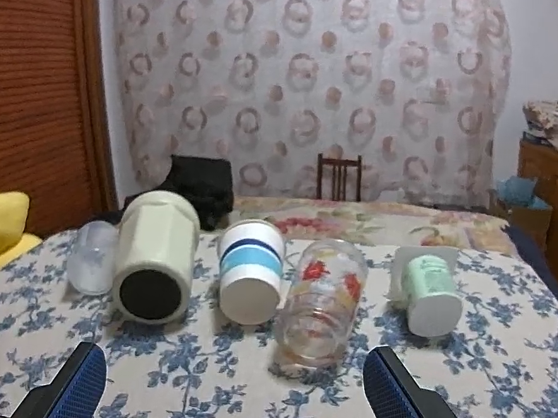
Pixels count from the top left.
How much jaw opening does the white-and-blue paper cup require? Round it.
5 cm.
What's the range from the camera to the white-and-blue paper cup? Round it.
34 cm.
